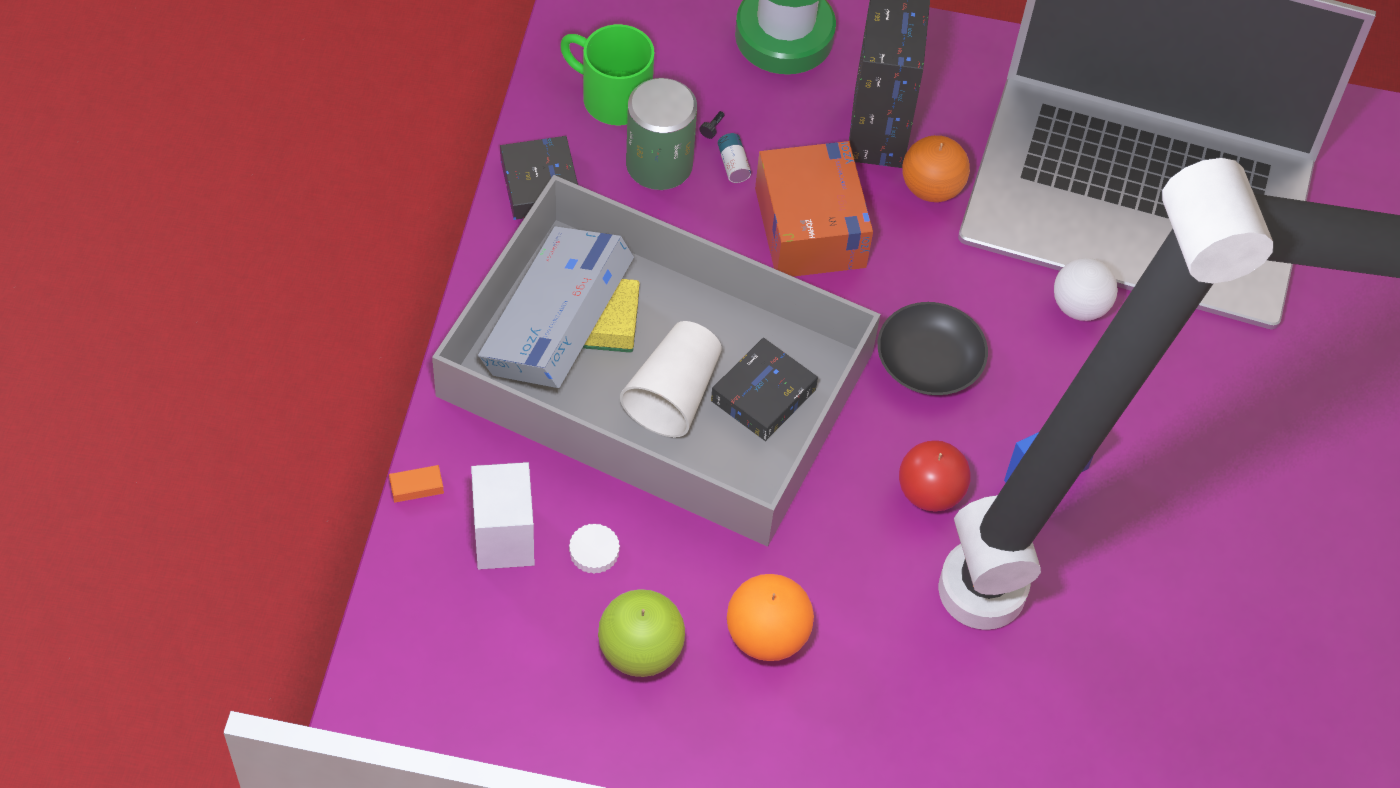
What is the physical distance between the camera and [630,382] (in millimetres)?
2348

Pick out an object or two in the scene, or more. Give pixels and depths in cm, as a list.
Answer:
- box (503, 515): 223.4 cm

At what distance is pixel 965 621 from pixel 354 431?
3.783 ft

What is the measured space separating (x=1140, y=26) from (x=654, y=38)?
0.55 meters

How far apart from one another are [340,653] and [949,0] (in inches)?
70.17

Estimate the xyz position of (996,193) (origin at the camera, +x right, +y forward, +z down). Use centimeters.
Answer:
(32.7, 256.0, -22.1)

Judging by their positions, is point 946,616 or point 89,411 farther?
point 89,411

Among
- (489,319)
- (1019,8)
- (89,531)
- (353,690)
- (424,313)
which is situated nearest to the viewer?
(353,690)

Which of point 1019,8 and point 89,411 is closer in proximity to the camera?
point 89,411

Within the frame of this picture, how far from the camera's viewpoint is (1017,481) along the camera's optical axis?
2121mm

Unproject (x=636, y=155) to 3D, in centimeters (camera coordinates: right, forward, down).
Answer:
(-6.9, 251.5, -25.8)

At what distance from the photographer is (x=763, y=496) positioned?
2355mm

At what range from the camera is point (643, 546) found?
232.1 cm

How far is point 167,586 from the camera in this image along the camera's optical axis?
302.2cm

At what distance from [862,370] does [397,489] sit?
1.644 feet

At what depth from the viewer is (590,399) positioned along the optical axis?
2.40m

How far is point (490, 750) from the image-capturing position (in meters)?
2.20

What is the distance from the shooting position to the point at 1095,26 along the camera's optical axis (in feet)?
8.38
